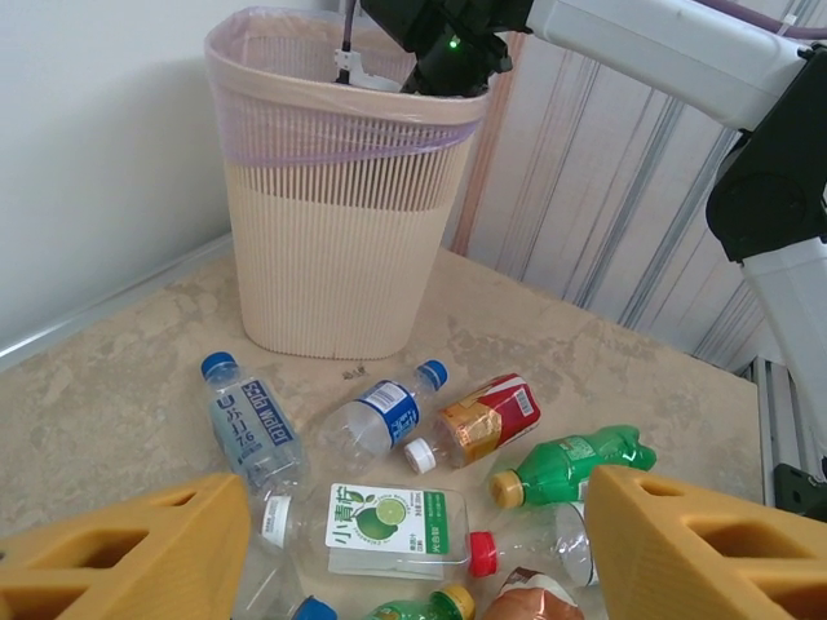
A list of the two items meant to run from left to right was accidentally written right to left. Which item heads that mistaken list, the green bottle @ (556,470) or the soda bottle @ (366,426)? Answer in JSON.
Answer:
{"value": "the green bottle"}
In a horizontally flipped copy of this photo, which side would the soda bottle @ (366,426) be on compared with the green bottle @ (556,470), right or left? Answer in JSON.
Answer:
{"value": "right"}
